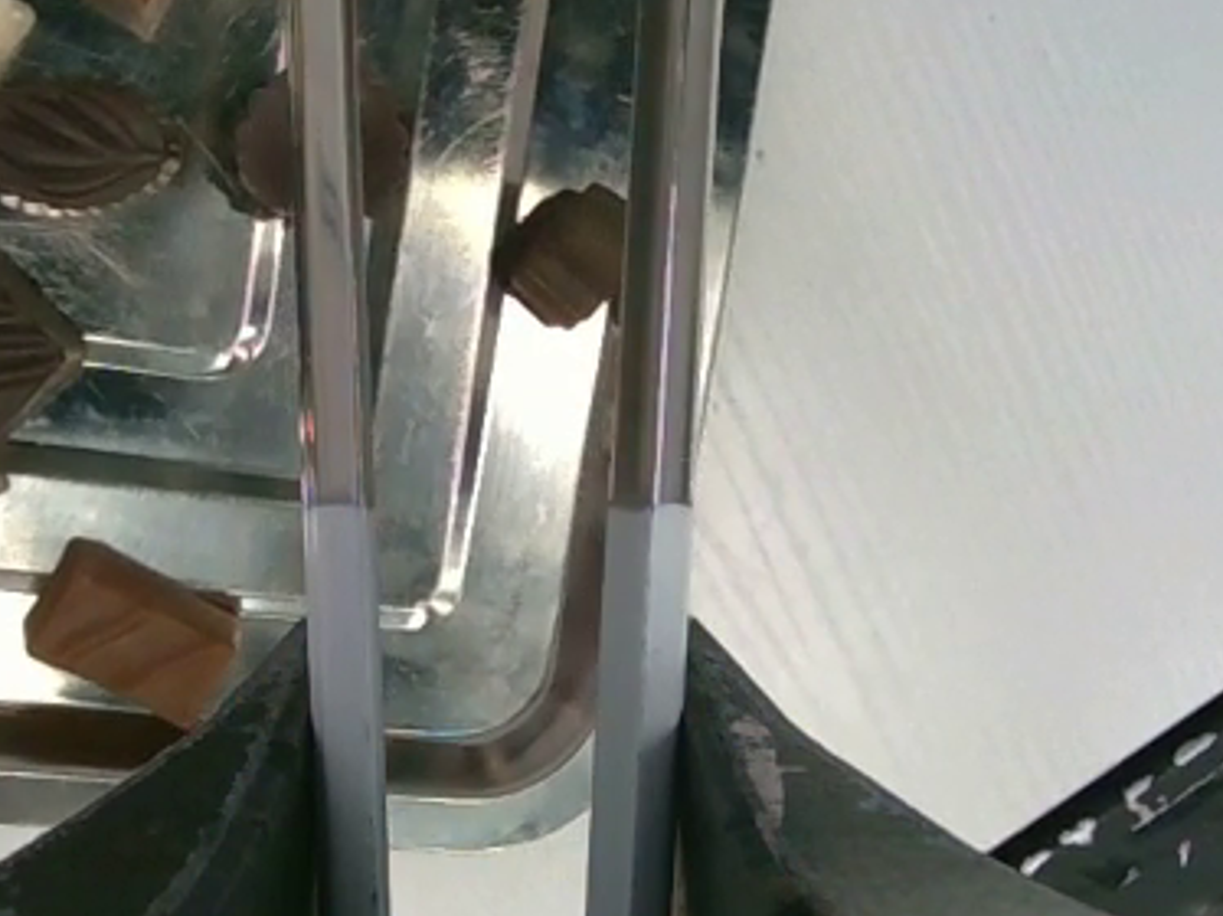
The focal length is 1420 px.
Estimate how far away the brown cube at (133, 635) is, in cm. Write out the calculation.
Physical size ≈ 2.3 cm
Edge pixels: (109, 689), (163, 573)
Apparent size = sqrt((163 - 109)^2 + (689 - 573)^2) = 128 px
Distance = focal length * physical size / apparent size = 1420 * 2.3 / 128 = 25.5 cm
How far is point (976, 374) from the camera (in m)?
0.30
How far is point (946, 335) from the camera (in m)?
0.30
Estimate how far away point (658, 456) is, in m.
0.11
